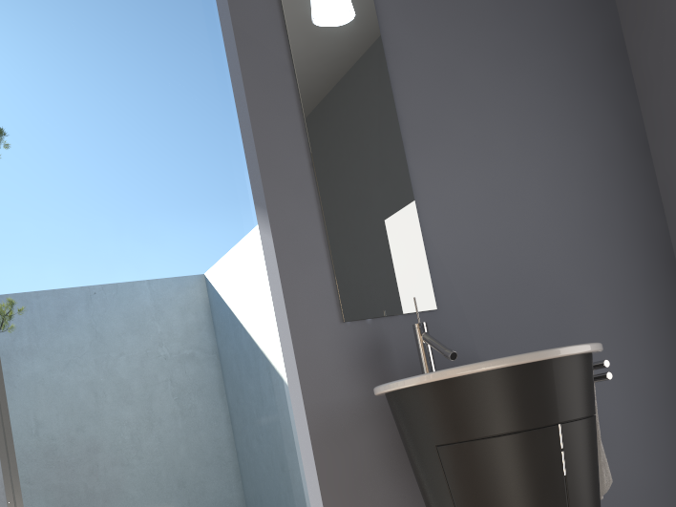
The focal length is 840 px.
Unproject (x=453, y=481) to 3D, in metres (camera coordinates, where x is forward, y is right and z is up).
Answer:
(2.17, 0.30, -0.60)

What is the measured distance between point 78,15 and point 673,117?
2.21 meters

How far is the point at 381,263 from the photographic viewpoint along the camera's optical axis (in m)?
2.83

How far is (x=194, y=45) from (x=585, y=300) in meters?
1.66

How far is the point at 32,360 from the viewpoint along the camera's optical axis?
2.41 meters

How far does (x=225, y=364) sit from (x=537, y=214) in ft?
4.27

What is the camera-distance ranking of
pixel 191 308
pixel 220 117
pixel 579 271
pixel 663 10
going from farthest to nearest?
pixel 663 10, pixel 579 271, pixel 220 117, pixel 191 308

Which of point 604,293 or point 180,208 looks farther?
point 604,293

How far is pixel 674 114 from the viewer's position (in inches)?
133

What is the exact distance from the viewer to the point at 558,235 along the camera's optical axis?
3.19 m

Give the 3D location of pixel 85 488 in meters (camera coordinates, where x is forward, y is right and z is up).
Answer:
(2.37, -0.74, -0.68)

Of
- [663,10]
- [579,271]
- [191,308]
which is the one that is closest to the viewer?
[191,308]

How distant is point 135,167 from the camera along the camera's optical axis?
8.86 ft

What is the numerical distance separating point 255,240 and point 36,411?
0.89 metres

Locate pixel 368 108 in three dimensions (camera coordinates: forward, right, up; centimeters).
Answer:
(297, 10, 49)

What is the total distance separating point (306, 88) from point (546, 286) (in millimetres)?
1109

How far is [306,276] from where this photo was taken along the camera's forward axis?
107 inches

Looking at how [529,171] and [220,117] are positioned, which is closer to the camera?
[220,117]

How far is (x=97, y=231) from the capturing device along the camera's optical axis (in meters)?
2.60

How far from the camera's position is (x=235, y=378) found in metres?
2.65

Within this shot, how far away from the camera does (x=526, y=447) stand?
6.95ft

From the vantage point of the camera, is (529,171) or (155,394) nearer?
(155,394)

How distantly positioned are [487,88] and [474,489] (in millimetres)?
1633
